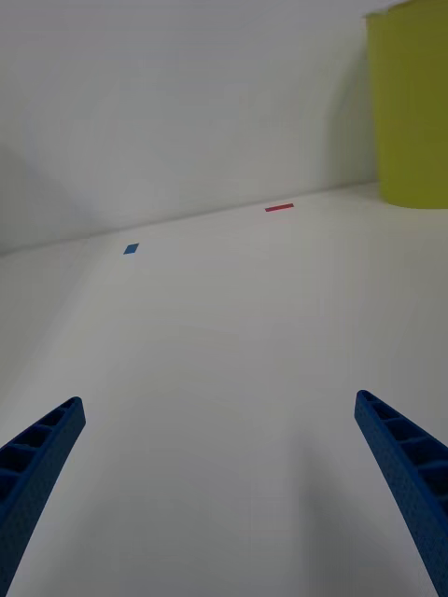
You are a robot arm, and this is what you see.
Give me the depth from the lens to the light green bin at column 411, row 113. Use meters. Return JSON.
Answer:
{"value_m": 0.429}
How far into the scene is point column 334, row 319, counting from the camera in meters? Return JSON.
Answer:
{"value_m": 0.316}
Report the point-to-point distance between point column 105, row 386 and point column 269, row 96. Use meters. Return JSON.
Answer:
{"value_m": 0.475}
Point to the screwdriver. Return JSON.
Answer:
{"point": null}
